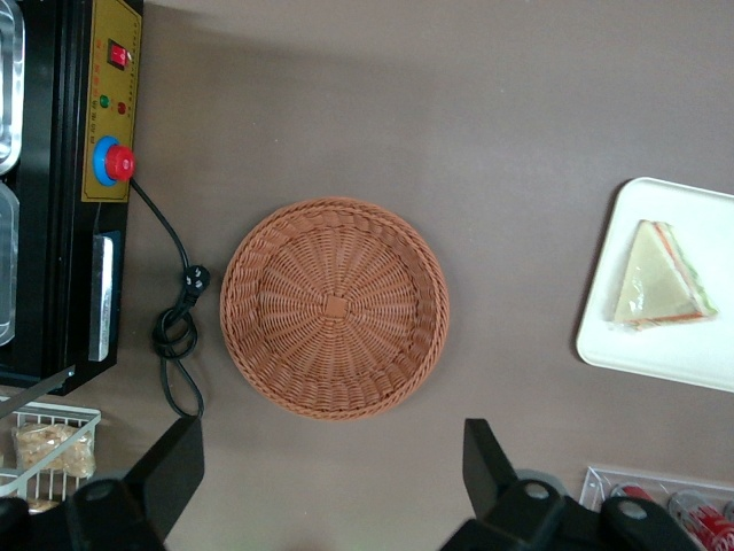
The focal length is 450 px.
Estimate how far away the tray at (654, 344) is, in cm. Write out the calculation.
Physical size ≈ 26.7 cm
Opposite edges: (652, 376), (688, 186)
Apparent size = √((688 − 652)² + (376 − 186)²) = 193 px
Distance from the camera = focal length × physical size ÷ apparent size = 450 × 26.7 ÷ 193 = 62.3 cm
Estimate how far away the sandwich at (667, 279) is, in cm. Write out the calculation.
Physical size ≈ 11.4 cm
Opposite edges: (625, 269), (703, 289)
Apparent size = √((703 − 625)² + (289 − 269)²) = 81 px
Distance from the camera = focal length × physical size ÷ apparent size = 450 × 11.4 ÷ 81 = 63.3 cm
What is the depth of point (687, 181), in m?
0.59
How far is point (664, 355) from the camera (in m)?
0.63
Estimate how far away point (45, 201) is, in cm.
46.8
